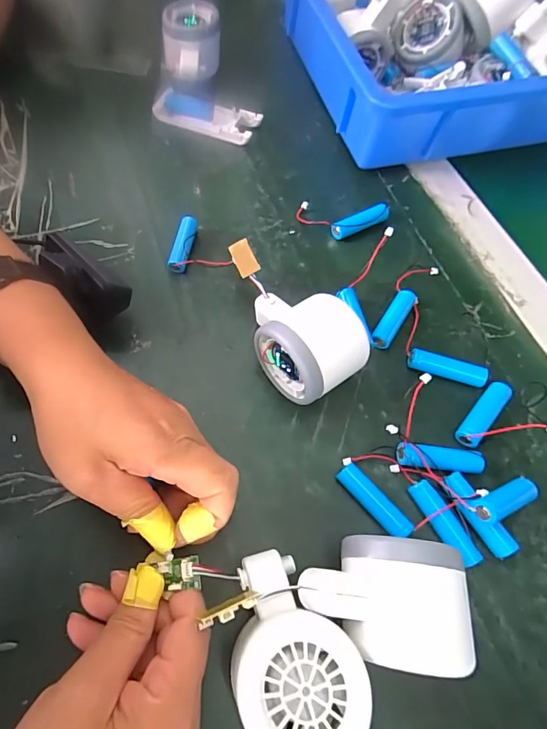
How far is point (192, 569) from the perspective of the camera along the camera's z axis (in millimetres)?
216

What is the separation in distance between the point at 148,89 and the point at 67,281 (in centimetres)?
30.1

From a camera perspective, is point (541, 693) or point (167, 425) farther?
point (541, 693)

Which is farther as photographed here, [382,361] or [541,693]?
[382,361]

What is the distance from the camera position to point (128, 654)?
18.7 cm

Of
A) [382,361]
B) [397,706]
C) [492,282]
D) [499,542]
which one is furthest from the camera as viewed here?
[492,282]

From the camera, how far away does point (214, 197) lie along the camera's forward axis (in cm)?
37.7

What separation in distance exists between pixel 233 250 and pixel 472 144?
250 millimetres

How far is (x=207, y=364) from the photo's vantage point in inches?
12.09

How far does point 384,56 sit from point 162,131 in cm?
22.1

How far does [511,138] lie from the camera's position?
413 mm

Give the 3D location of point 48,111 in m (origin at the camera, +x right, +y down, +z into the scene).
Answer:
(-0.240, -0.268, 0.410)

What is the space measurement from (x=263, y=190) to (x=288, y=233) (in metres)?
0.05

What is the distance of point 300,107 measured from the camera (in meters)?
0.44

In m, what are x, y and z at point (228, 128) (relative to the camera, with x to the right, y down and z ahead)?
(-0.048, -0.231, 0.404)

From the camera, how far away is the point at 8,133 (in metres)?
0.39

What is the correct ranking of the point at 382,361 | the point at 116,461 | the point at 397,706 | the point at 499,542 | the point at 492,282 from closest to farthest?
the point at 116,461 → the point at 397,706 → the point at 499,542 → the point at 382,361 → the point at 492,282

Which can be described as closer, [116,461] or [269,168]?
[116,461]

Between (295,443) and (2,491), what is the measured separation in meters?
0.19

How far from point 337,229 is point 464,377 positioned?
0.498 ft

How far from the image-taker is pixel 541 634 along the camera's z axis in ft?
0.87

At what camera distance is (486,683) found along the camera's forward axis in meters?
0.25

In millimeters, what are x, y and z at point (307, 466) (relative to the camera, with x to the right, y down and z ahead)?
(19, 65, 286)
